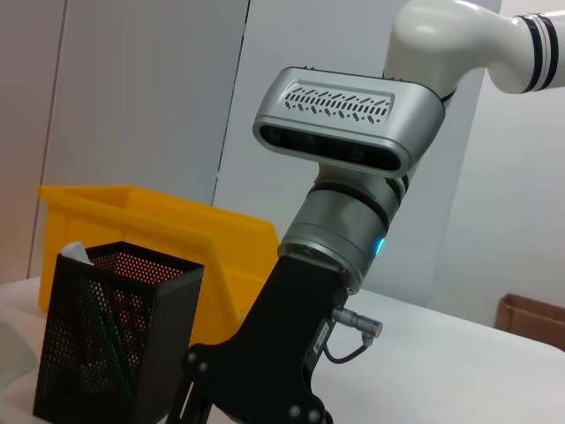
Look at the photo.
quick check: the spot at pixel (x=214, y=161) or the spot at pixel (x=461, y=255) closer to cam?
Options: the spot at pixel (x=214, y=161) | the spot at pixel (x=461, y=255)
the spot at pixel (x=214, y=161)
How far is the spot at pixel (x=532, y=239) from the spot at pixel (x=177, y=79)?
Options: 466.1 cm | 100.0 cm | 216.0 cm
216.0 cm
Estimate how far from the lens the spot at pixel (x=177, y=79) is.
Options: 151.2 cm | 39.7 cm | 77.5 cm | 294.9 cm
77.5 cm
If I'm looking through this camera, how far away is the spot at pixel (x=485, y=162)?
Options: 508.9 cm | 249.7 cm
249.7 cm
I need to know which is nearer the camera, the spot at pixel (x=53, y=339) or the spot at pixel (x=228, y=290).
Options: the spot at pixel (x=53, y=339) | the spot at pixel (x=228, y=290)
the spot at pixel (x=53, y=339)
